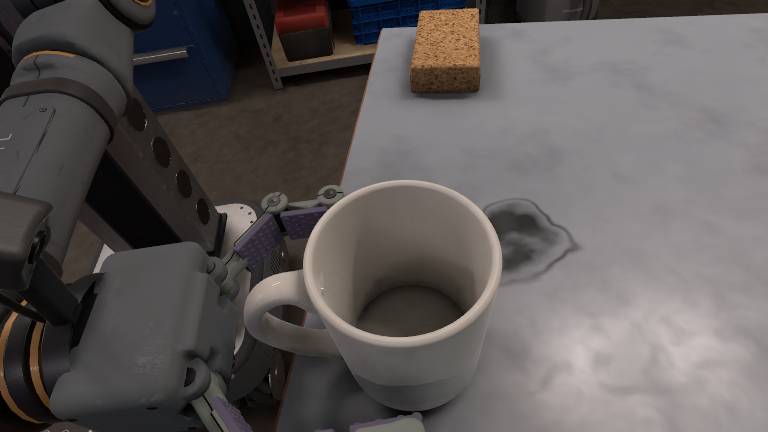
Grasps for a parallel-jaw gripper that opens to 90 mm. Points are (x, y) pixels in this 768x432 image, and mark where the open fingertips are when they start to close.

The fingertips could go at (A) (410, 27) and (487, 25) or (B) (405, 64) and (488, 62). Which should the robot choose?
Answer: B

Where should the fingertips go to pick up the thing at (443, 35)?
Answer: [[406, 58], [489, 55]]

